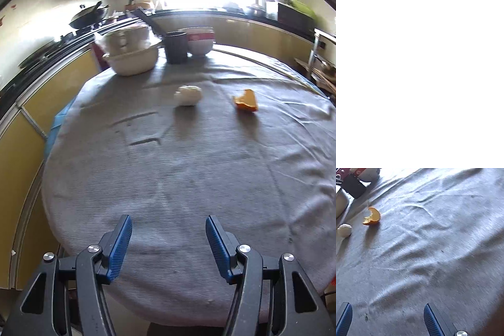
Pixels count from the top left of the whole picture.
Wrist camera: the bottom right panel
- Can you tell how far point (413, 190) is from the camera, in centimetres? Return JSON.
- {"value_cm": 36.9}
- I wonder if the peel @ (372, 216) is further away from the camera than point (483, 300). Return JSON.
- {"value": true}
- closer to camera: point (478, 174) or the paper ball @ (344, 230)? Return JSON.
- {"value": "point (478, 174)"}
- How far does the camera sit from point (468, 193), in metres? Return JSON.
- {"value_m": 0.269}
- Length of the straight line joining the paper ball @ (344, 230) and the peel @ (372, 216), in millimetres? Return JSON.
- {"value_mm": 106}
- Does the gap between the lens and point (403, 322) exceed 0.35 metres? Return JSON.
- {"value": false}
